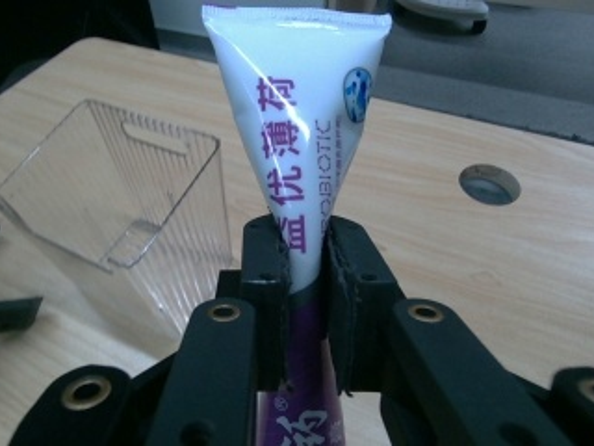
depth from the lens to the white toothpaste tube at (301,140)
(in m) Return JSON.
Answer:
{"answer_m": 0.081}
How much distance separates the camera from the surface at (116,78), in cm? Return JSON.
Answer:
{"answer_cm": 48.2}
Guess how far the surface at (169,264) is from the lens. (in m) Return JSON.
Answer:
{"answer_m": 0.219}
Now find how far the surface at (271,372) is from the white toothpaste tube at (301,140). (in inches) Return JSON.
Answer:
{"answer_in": 1.8}
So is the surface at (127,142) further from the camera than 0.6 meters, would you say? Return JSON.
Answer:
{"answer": false}
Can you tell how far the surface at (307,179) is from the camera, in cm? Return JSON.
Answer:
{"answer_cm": 8.4}
